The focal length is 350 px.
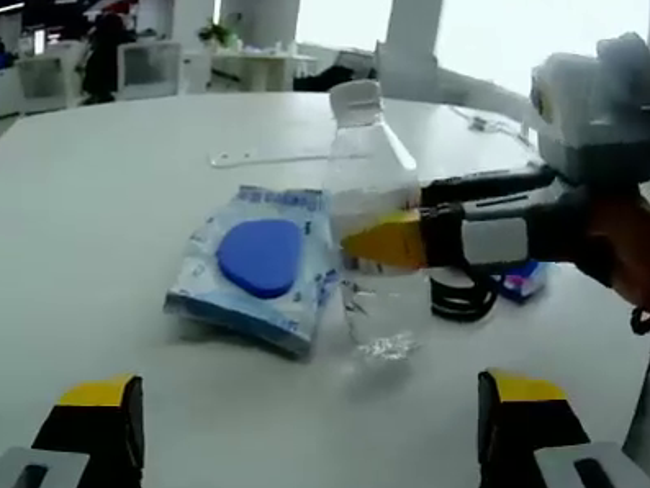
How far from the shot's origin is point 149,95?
76.25 inches

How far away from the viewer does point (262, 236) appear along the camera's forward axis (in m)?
0.33

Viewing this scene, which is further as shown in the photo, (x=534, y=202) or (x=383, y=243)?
(x=383, y=243)

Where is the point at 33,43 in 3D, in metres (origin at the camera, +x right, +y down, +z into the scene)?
(-2.480, -1.720, 1.805)

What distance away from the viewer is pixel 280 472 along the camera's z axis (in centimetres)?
16.0

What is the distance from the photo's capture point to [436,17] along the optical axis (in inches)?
97.81

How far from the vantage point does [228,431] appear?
0.18m

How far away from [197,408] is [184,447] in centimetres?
2.8

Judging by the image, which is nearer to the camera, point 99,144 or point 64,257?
point 64,257

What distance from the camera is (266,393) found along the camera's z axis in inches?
7.97

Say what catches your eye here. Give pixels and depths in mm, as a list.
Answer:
- flat blue packet (257, 264): 291 mm
- white table (71, 239): 286 mm

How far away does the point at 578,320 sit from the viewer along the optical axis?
305mm

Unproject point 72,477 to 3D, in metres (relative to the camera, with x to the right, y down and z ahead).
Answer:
(-0.053, 0.052, 0.047)

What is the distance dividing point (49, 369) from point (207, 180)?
321 millimetres

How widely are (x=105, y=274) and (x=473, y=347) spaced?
12.62 inches

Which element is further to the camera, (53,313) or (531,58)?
(531,58)

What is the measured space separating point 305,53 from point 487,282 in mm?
4388

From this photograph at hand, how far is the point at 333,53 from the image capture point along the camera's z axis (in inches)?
139.77
